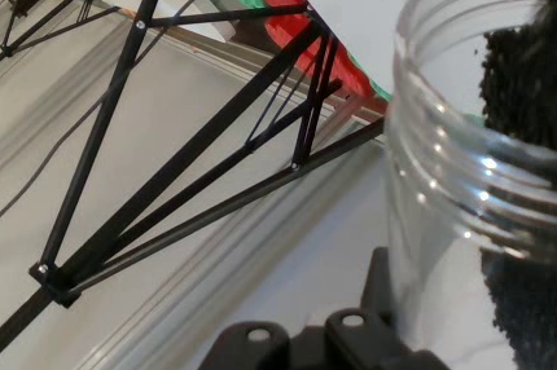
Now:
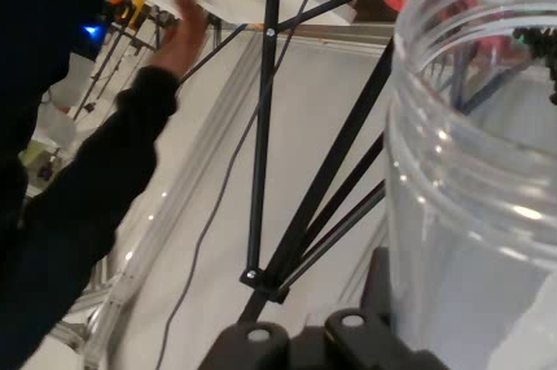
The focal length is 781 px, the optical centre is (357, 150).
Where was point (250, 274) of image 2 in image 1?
[42, 268]
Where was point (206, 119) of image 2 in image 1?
[47, 90]
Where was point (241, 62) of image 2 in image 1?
[102, 44]
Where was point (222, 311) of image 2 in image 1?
[1, 295]
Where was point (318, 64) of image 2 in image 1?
[182, 69]
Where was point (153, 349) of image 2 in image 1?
out of view
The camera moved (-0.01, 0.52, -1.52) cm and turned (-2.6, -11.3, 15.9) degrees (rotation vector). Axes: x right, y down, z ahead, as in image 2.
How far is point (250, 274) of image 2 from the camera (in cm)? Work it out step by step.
Match in image 1: (42, 268)
Lens distortion: small
Corrected for the turn = (42, 268) rotated by (2.6, 11.3, -15.9) degrees = (246, 283)
Parallax in y = 283 - 274 = 9 px, too small to triangulate
Estimated depth ≈ 95.8 cm
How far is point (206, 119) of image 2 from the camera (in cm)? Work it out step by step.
Match in image 1: (47, 90)
Lens distortion: small
Corrected for the turn = (47, 90) rotated by (2.6, 11.3, -15.9) degrees = (203, 121)
Parallax in x = 203 - 206 = -3 px, too small to triangulate
Estimated depth ≈ 324.4 cm
